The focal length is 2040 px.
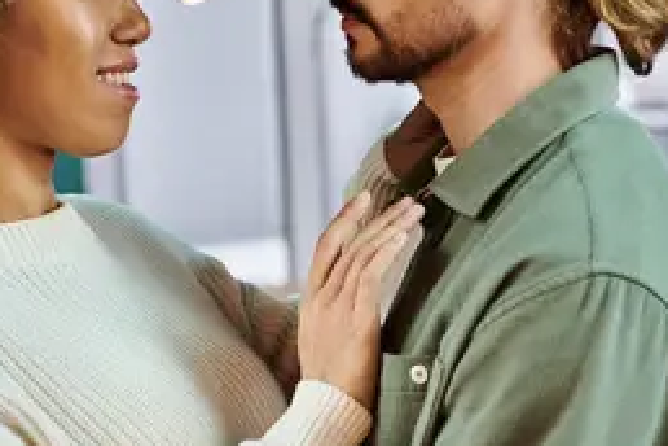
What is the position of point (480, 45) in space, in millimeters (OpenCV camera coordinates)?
(120, -145, 1677)

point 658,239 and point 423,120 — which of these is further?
point 423,120

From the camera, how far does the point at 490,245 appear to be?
1.57 m

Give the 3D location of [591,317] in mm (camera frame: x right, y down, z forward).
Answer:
(187, 69, 1483)

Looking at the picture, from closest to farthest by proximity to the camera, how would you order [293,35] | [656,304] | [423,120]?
[656,304], [423,120], [293,35]

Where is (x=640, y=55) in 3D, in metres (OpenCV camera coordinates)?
(0.26, -0.14, 1.76)

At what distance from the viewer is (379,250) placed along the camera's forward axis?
164cm

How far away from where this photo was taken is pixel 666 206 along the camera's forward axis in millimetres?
1600

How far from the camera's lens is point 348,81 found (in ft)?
23.6

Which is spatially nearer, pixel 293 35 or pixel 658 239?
pixel 658 239

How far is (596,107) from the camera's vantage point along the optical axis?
5.48ft

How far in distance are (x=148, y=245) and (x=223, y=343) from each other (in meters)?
0.15

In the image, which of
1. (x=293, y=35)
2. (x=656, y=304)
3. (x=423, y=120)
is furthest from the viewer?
(x=293, y=35)

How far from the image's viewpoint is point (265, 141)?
306 inches

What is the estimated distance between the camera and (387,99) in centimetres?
725

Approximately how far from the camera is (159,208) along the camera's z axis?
25.7 ft

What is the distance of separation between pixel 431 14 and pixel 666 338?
1.11 ft

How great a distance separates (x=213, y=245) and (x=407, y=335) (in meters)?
6.15

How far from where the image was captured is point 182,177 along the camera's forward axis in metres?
7.84

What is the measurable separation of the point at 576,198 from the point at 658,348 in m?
0.13

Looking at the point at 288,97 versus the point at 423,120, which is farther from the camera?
the point at 288,97

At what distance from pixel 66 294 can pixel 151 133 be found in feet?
20.2

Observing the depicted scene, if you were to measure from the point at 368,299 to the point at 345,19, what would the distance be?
24cm
